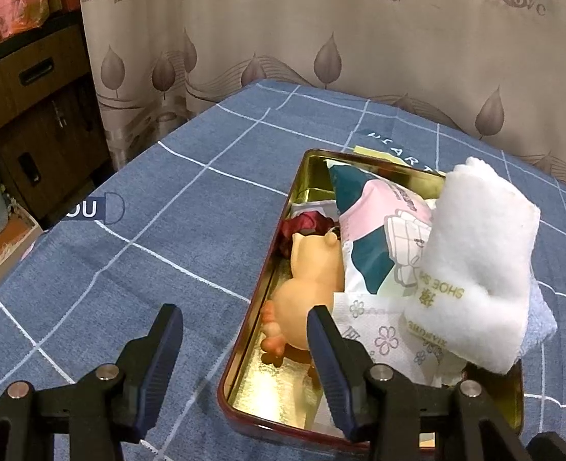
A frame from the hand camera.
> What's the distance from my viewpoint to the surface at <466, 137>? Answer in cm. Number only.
43.7
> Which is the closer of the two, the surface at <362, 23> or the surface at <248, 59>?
surface at <362, 23>
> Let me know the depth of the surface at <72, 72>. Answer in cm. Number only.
55.5
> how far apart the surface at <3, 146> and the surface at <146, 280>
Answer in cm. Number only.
61.9
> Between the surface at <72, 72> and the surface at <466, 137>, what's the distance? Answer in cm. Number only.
83.6
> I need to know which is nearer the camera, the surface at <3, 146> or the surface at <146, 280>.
surface at <146, 280>
